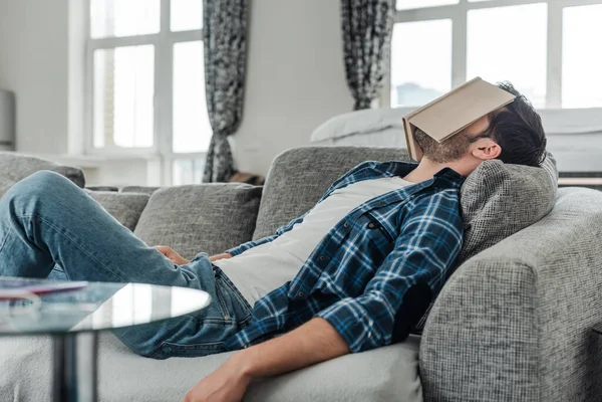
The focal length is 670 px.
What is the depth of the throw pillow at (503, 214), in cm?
121.2
